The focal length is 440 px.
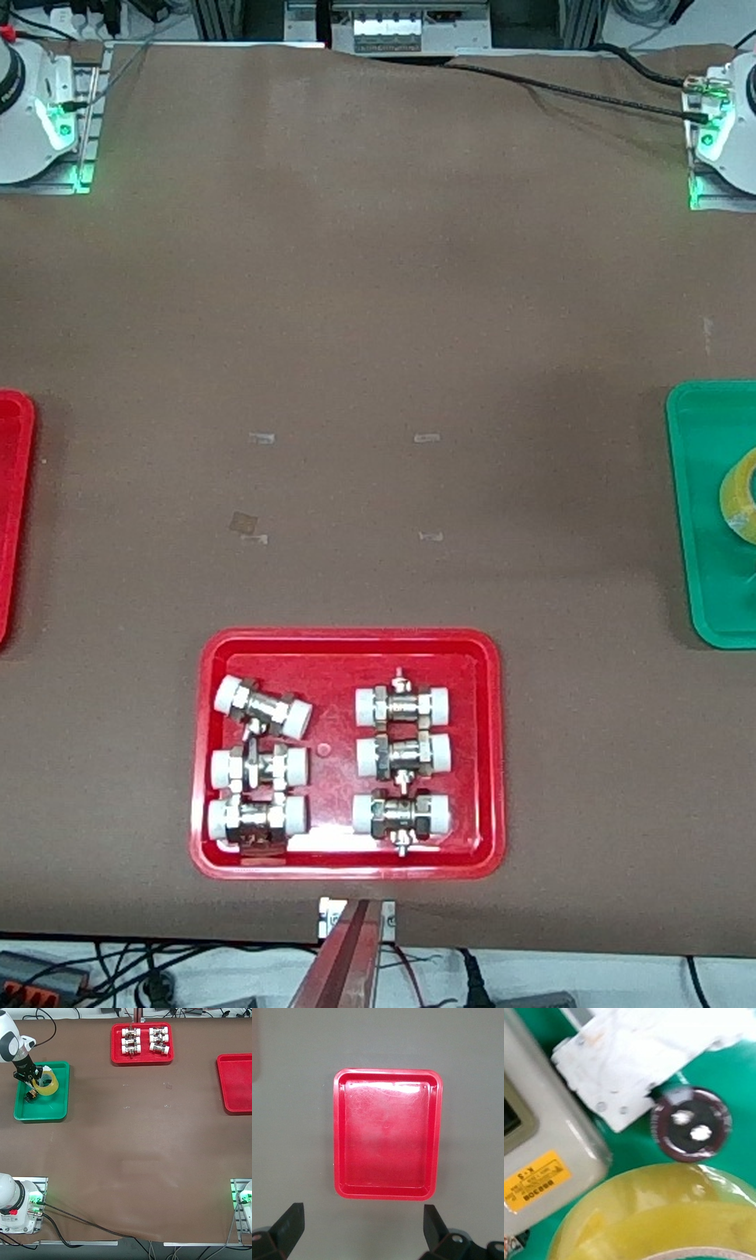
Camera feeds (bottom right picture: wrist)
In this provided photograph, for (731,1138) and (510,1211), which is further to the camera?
(731,1138)

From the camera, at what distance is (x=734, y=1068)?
21.9 centimetres

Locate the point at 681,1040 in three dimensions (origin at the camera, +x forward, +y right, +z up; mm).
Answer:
(181, 20, 37)

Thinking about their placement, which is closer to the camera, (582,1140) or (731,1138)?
(582,1140)

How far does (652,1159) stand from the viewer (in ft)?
0.745

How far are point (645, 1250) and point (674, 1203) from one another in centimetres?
1.6

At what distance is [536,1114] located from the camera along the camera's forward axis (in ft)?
0.548

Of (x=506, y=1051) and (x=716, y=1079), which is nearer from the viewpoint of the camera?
(x=506, y=1051)

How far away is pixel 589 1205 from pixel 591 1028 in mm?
72

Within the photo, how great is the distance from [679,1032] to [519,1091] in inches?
2.68

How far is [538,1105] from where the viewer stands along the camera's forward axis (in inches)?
6.56

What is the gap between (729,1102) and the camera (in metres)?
0.223

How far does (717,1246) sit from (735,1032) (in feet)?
0.302

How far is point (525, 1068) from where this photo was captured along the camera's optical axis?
6.44 inches

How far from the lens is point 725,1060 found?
21.8 centimetres

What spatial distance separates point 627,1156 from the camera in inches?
8.88

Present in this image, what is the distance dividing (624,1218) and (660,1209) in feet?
0.035

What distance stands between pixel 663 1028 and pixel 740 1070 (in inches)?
2.28

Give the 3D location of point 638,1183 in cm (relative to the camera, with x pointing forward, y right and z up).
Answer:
(15.0, 0.3, -1.7)

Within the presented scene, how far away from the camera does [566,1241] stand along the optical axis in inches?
5.49

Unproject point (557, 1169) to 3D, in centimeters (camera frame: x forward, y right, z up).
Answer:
(17.3, -2.9, -1.4)
